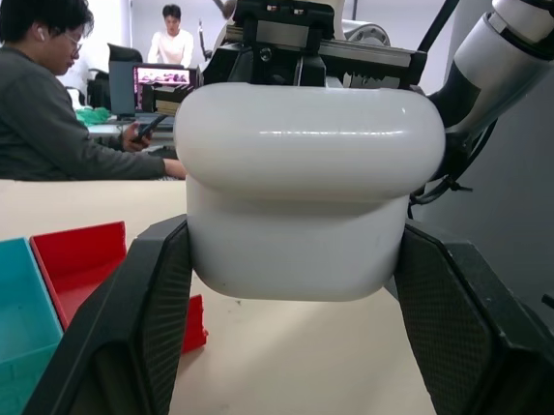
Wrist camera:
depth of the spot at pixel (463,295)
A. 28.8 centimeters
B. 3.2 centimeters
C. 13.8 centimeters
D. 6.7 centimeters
D. 6.7 centimeters
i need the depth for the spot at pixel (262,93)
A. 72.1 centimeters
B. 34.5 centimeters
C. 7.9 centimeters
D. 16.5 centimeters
C. 7.9 centimeters
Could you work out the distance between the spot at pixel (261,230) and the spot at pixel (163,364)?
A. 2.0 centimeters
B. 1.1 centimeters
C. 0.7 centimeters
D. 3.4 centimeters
D. 3.4 centimeters
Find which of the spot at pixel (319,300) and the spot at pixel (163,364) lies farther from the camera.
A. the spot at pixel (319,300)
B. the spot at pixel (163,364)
A. the spot at pixel (319,300)
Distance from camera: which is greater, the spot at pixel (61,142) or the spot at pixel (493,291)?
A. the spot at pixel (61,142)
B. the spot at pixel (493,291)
A. the spot at pixel (61,142)
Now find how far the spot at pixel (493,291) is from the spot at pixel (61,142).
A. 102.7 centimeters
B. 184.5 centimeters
A. 102.7 centimeters
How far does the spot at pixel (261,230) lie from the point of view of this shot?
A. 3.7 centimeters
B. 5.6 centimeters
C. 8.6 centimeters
C. 8.6 centimeters
